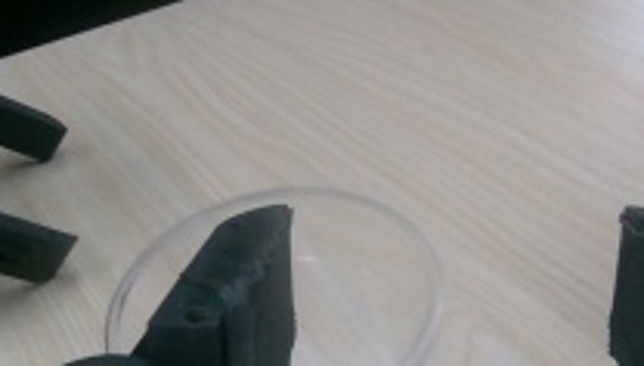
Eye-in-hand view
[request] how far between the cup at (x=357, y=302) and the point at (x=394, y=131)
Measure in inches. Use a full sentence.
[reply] A string stretched from the cup at (x=357, y=302) to the point at (x=394, y=131) would measure 7.4 inches.
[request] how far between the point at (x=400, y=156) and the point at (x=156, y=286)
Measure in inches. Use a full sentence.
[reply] A string stretched from the point at (x=400, y=156) to the point at (x=156, y=286) would measure 7.7 inches.
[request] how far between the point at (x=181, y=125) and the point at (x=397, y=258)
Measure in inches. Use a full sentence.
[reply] A string stretched from the point at (x=181, y=125) to the point at (x=397, y=258) would measure 9.6 inches.
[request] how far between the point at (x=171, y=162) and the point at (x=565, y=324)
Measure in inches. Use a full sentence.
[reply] A string stretched from the point at (x=171, y=162) to the point at (x=565, y=324) would measure 8.2 inches.
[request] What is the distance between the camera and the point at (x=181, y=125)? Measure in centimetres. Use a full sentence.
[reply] The point at (x=181, y=125) has a depth from the camera of 37.6 centimetres.
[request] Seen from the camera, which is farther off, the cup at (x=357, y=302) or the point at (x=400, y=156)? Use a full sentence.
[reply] Of the cup at (x=357, y=302) and the point at (x=400, y=156), the one farther from the camera is the point at (x=400, y=156).
